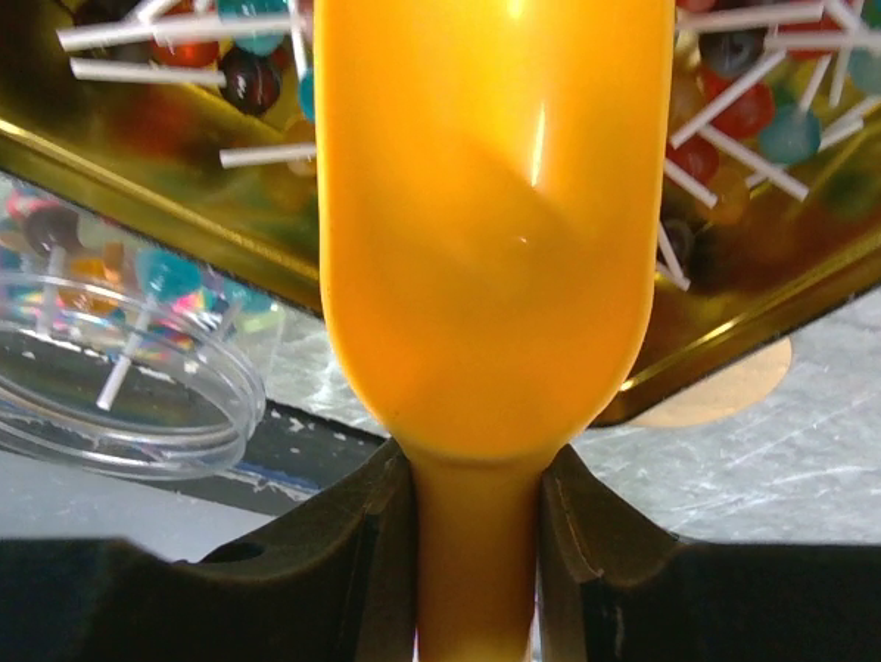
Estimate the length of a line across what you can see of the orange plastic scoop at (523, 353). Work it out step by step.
Real size ≈ 5.2 cm
Edges: (338, 353), (634, 353)
Size in pixels = 634 − 338 = 296 px
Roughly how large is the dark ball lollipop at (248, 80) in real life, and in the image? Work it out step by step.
Real size ≈ 1.3 cm
Edges: (239, 109), (257, 55)
Size in pixels = √((257 − 239)² + (109 − 55)²) = 57 px
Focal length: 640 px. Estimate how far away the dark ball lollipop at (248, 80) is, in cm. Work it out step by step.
Depth = focal length × real size / size in pixels = 640 × 1.3 / 57 = 14.6 cm
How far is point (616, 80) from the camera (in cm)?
9.7
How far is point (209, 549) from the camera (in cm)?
43.3
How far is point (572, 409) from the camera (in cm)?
10.9
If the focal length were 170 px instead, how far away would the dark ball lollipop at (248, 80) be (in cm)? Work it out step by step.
Depth = focal length × real size / size in pixels = 170 × 1.3 / 57 = 3.9 cm
